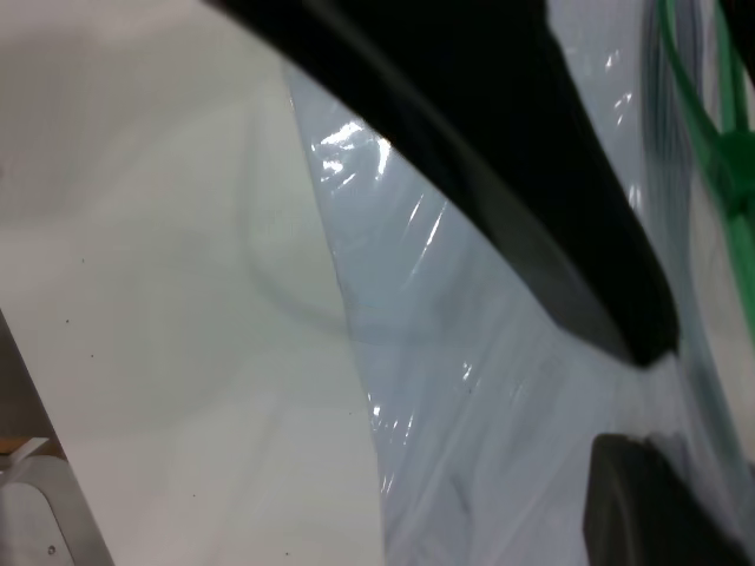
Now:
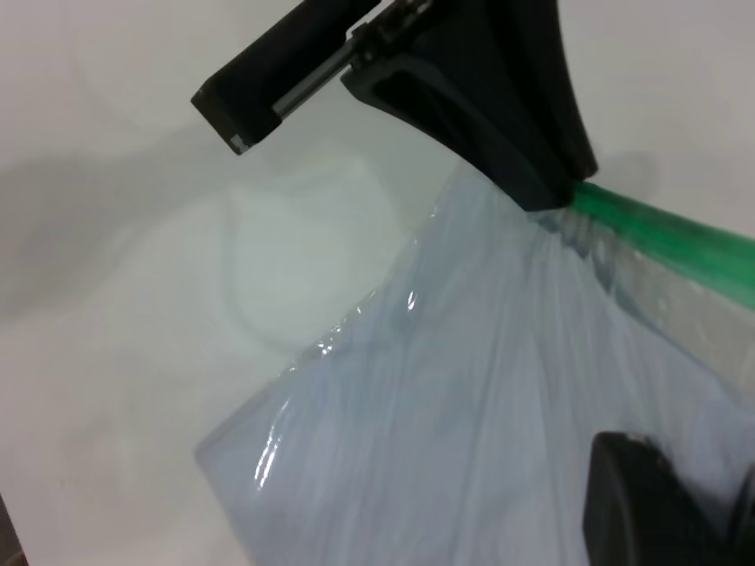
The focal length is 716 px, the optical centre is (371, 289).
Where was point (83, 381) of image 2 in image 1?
[110, 242]
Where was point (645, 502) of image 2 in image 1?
on the gripper
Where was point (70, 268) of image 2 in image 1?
[89, 111]
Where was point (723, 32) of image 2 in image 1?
out of view
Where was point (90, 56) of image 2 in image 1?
out of view
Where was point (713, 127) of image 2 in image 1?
out of view
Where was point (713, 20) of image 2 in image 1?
out of view
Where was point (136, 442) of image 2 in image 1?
[171, 312]
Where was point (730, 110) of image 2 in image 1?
out of view
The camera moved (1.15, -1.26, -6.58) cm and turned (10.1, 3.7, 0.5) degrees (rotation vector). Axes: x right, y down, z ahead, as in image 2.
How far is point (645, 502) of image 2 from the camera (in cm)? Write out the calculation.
Match in image 1: it moves with the camera, so can't triangulate
Estimated depth: about 10.1 cm
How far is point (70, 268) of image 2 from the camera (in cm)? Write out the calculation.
Match in image 1: (89, 111)
Lens distortion: small
Without the rotation = (89, 111) rotated by (-10.1, -3.7, -0.5) degrees = (42, 240)
Shift in x = 42 - 70 = -28 px
Pixels from centre = 42 - 371 = -329 px
Depth = (focal length * move right - pixels from centre * move ahead) / shift = (716 * 1.15 - (-329) * (-6.58)) / (-28) = (823.4 - 2164.82) / (-28) = -1341.42 / (-28) = 47.9 cm
